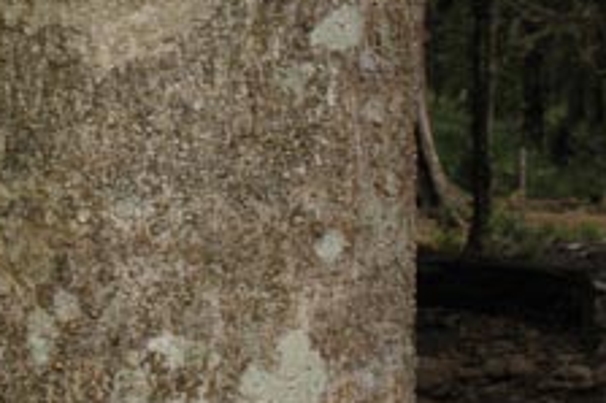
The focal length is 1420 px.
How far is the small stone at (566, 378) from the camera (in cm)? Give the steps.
Edges: (543, 383), (596, 383)
Real size ~ 32.4 cm
Size in pixels = 596 - 543 = 53 px
Depth = focal length * real size / size in pixels = 1420 * 32.4 / 53 = 868.1 cm
